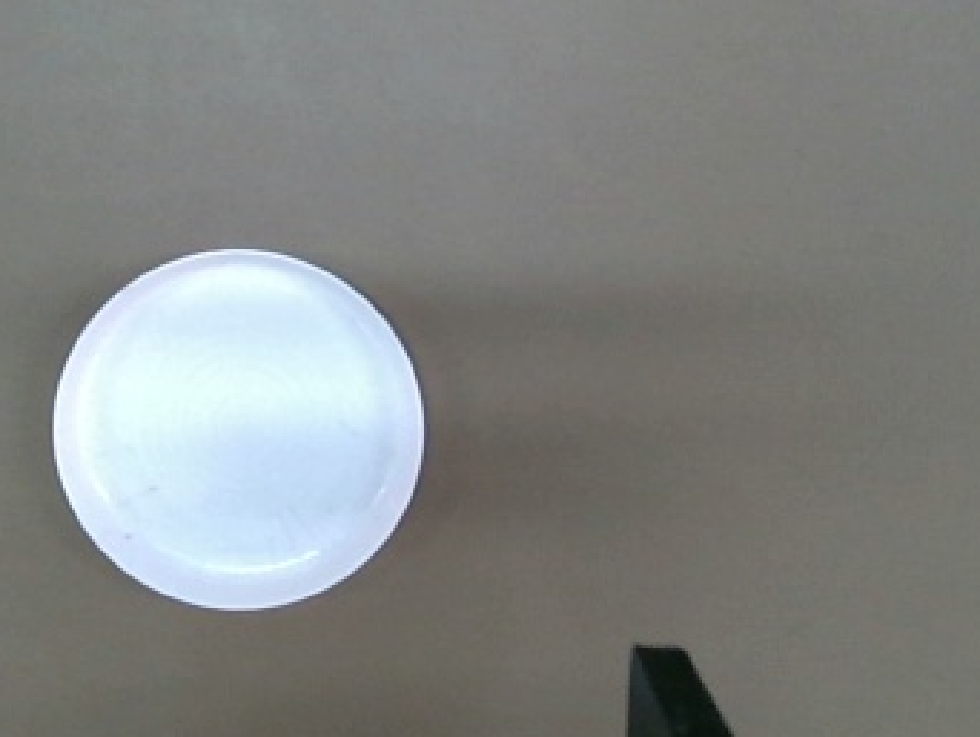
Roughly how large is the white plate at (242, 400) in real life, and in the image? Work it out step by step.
Real span ≈ 18.4 cm
Edge pixels: (55, 430), (422, 430)
Span in the image = 422 - 55 = 367 px
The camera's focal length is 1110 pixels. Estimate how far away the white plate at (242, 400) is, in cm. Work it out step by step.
Distance from the camera = focal length * real span / span in the image = 1110 * 18.4 / 367 = 55.7 cm
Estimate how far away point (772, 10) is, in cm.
56.0
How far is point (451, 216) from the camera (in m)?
0.56
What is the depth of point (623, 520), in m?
0.58
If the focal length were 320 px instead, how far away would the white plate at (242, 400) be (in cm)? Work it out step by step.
Distance from the camera = focal length * real span / span in the image = 320 * 18.4 / 367 = 16.0 cm
